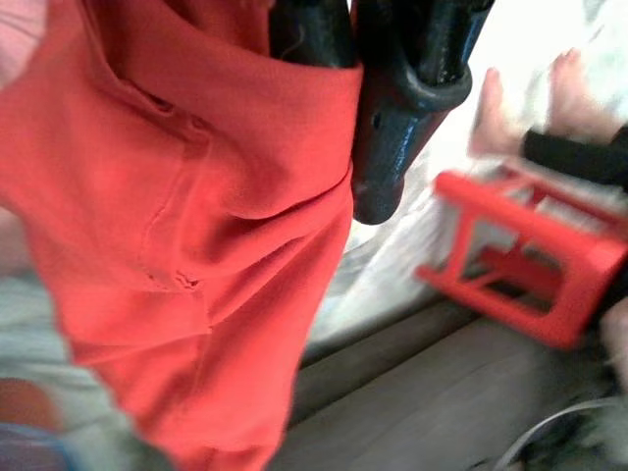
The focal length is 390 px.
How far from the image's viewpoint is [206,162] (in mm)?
69

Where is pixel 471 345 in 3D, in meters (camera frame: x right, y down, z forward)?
(0.371, 0.272, 0.925)

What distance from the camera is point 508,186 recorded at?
1.02 m

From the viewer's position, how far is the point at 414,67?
0.06 metres

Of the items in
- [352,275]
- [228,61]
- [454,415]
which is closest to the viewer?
[228,61]

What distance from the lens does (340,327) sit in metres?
1.04

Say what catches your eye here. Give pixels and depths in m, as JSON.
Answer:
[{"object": "red fabric", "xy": [197, 215], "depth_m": 0.074}]

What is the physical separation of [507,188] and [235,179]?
1.08m

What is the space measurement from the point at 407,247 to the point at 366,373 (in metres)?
0.35

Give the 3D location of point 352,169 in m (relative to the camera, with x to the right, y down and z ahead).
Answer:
(0.007, -0.011, 0.071)

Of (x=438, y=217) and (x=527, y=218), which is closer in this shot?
(x=527, y=218)

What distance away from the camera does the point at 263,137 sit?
0.199ft

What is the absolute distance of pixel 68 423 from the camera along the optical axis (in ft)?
2.60

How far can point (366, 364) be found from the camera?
3.029 feet

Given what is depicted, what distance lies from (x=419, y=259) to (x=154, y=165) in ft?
3.60

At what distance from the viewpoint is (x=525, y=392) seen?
87.3 centimetres

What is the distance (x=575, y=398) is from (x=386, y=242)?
0.55 metres

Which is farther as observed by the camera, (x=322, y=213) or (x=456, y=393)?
(x=456, y=393)
